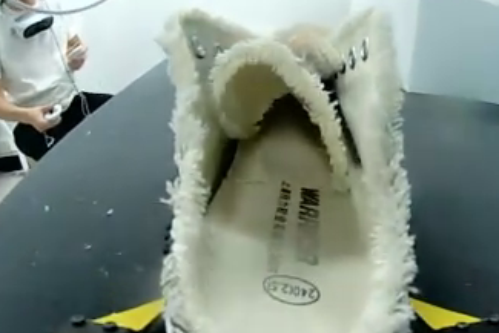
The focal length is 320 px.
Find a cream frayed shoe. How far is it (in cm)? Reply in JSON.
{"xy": [287, 241], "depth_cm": 11.5}
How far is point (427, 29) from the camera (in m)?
0.325
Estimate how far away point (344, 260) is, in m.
0.108
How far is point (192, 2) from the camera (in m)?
1.157
